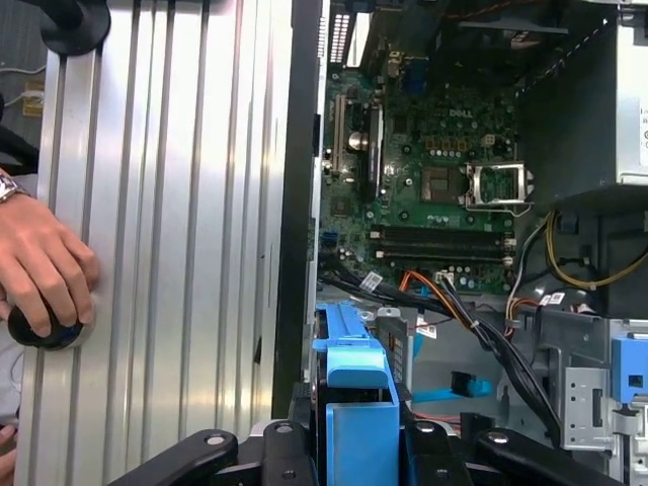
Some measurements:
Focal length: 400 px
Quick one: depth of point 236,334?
447 mm
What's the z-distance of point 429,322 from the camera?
397 mm
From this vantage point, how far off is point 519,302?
423 mm
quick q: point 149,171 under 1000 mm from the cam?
yes
